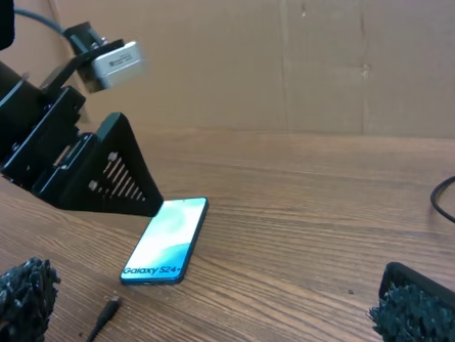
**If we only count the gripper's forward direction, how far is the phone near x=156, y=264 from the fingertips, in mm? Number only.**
220

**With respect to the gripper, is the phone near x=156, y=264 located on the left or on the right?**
left

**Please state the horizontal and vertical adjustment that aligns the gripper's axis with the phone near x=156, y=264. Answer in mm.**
left 74 and down 199

